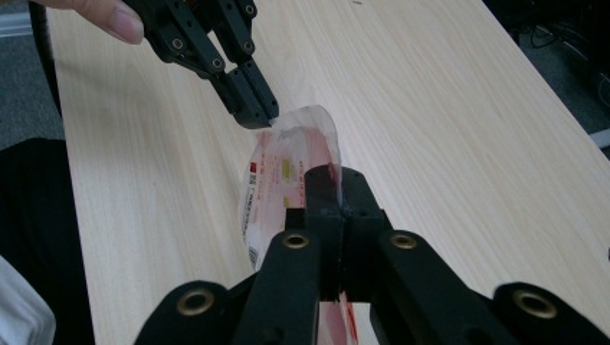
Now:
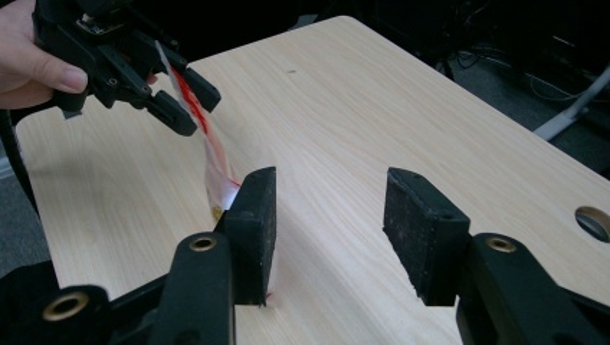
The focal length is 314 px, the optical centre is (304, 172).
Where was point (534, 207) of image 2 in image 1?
[570, 229]
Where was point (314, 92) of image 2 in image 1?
[376, 34]
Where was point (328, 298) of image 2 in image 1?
hidden
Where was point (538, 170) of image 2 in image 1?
[589, 191]
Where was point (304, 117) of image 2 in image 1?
[357, 60]
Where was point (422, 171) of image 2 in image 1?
[466, 157]
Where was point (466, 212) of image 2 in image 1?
[498, 213]
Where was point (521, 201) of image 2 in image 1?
[558, 219]
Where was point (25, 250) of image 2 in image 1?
[42, 115]
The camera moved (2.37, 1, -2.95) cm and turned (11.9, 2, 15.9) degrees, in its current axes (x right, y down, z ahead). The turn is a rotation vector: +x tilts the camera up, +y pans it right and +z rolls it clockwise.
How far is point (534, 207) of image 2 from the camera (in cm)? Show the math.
Match in image 1: (570, 229)
Lens distortion: small
Corrected for the turn = (570, 229) rotated by (-11.9, -2, -15.9) degrees = (575, 220)
Parallax in x = 575 - 534 = 41 px
Pixels from centre = 575 - 304 = 271 px
Depth = (focal length * move right - pixels from centre * move ahead) / parallax = (314 * 2.37 - 271 * (-2.95)) / 41 = (744.18 - (-799.45)) / 41 = 1543.63 / 41 = 37.6 cm
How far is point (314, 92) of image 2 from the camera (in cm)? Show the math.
Match in image 1: (376, 34)
Lens distortion: small
Corrected for the turn = (376, 34) rotated by (-11.9, -2, -15.9) degrees = (331, 94)
Parallax in x = 331 - 314 = 17 px
Pixels from centre = 331 - 304 = 27 px
Depth = (focal length * move right - pixels from centre * move ahead) / parallax = (314 * 2.37 - 27 * (-2.95)) / 17 = (744.18 - (-79.65)) / 17 = 823.83 / 17 = 48.5 cm
